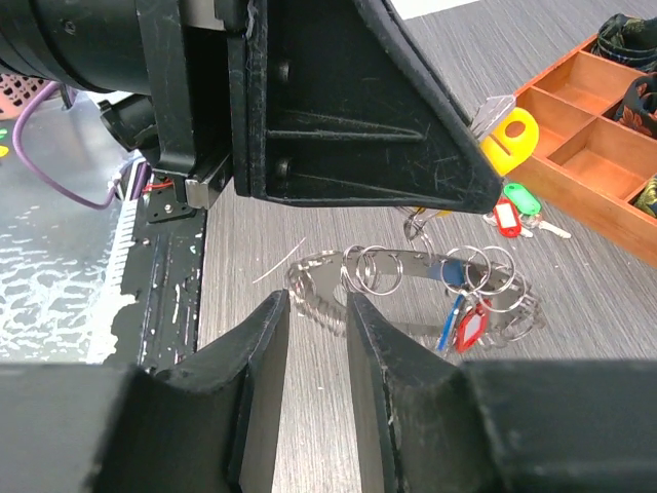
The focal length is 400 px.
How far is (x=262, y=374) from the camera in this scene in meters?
0.08

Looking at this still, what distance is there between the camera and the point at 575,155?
453 mm

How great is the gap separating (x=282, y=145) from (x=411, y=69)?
0.04 meters

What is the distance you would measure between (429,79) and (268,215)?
0.41m

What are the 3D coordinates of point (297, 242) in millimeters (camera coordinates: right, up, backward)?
(-30, 10, -475)

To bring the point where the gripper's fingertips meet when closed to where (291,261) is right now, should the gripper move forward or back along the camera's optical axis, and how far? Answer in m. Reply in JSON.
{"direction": "forward", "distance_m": 0.313}

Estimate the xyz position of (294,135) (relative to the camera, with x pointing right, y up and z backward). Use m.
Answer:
(-0.008, 0.034, -0.117)

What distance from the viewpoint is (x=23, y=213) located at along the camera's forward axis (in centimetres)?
60.7

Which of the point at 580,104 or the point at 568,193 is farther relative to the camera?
the point at 580,104

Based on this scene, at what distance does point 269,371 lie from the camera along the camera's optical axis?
0.307ft

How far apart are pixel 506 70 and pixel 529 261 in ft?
1.03

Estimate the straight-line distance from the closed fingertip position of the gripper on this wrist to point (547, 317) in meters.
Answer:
0.31

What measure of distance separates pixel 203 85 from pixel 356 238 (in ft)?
1.20

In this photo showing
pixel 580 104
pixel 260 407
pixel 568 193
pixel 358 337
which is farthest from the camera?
pixel 580 104

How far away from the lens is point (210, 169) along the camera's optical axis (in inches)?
4.50

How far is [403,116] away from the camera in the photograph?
0.12 meters

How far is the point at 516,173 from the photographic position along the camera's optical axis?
446mm

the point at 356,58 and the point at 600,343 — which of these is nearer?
the point at 356,58

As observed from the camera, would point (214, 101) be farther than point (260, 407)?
Yes

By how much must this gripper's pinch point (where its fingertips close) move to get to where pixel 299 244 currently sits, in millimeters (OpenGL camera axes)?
(-26, 25, -324)

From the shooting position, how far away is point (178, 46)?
9.2 centimetres

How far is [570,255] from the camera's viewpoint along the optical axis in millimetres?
397

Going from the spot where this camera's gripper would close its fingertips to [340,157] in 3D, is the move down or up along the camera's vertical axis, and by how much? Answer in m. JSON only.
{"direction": "up", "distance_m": 0.048}

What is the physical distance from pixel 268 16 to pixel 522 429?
0.10 m

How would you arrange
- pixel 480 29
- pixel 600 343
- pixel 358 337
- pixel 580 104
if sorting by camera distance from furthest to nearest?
pixel 480 29 > pixel 580 104 > pixel 600 343 > pixel 358 337

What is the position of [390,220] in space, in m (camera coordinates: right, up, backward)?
(0.078, 0.035, -0.465)

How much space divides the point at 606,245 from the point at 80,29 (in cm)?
45.3
